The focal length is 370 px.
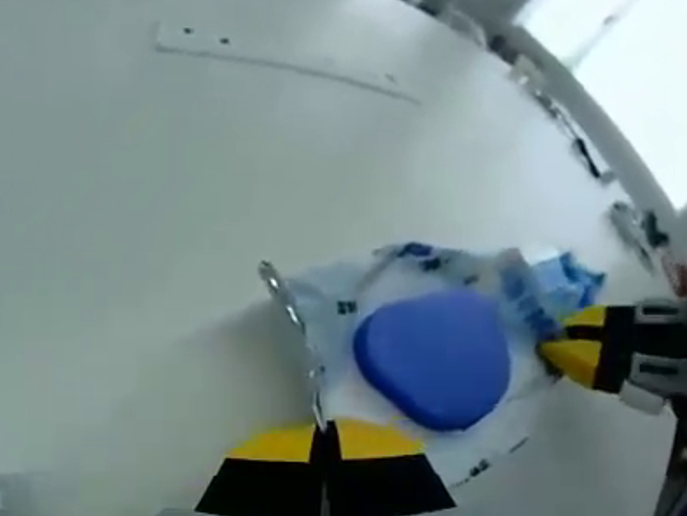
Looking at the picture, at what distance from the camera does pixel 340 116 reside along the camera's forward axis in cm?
28.5

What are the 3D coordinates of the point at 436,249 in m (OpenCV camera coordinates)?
(0.060, -0.006, 0.236)

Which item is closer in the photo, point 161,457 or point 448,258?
point 161,457

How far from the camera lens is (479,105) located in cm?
53.8

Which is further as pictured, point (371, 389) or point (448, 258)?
point (448, 258)

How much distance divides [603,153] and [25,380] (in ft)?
8.396

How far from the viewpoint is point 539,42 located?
2.008 meters

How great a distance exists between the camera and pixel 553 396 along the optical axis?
0.238 meters

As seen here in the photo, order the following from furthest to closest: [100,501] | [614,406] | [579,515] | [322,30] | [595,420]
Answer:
[322,30], [614,406], [595,420], [579,515], [100,501]

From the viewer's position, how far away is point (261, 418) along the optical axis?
0.133 metres

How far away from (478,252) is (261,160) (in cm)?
17.6

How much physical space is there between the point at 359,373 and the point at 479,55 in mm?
1076

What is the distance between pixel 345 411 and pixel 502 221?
26.2cm

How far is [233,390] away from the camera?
5.27 inches

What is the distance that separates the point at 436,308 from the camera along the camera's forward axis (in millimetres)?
199

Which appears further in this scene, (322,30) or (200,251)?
(322,30)

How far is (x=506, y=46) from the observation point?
199.4cm

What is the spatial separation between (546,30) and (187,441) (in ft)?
9.502

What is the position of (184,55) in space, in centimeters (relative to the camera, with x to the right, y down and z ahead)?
(-11.9, -15.7, 23.6)

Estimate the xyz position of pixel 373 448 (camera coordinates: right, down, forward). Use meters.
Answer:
(0.009, 0.052, 0.093)

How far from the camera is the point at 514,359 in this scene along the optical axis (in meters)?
0.218

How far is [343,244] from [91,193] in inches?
5.36

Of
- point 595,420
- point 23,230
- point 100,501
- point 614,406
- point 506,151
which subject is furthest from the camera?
point 506,151
